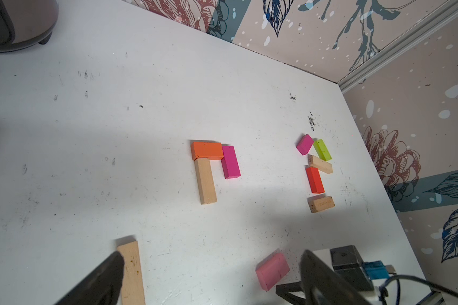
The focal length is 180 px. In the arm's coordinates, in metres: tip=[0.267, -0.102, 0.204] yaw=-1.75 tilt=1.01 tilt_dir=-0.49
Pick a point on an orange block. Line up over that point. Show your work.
Orange block: at (209, 150)
Going straight down, the gripper lands at: (149, 256)
Gap right in the picture ~ 0.081 m
Gap up in the picture ~ 0.165 m
Picture right, in the arm's axes = (cos(yaw), sin(yaw)) = (cos(-1.75), sin(-1.75)) = (-0.178, -0.984)
Picture up, in the arm's axes = (-sin(yaw), cos(yaw)) = (0.984, -0.178)
Move = gap right * picture right + gap up * picture up = 0.081 * (-0.178, -0.984) + 0.165 * (0.984, -0.178) = (0.148, -0.109) m
Target = tip + move = (0.267, -0.102) + (0.148, -0.109) = (0.415, -0.211) m
Distance to move = sqrt(0.148**2 + (-0.109)**2) = 0.184 m
Lined up before moving (within 0.02 m)? 0.184 >= 0.02, so no
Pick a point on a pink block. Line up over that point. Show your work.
Pink block: at (274, 268)
Going straight down, the gripper lands at: (149, 256)
Gap right in the picture ~ 0.209 m
Gap up in the picture ~ -0.018 m
Picture right, in the arm's axes = (cos(yaw), sin(yaw)) = (cos(-1.75), sin(-1.75)) = (-0.178, -0.984)
Picture up, in the arm's axes = (-sin(yaw), cos(yaw)) = (0.984, -0.178)
Move = gap right * picture right + gap up * picture up = 0.209 * (-0.178, -0.984) + (-0.018) * (0.984, -0.178) = (-0.055, -0.202) m
Target = tip + move = (0.267, -0.102) + (-0.055, -0.202) = (0.212, -0.304) m
Distance to move = sqrt((-0.055)**2 + (-0.202)**2) = 0.209 m
Lined up before moving (within 0.02 m)? 0.209 >= 0.02, so no
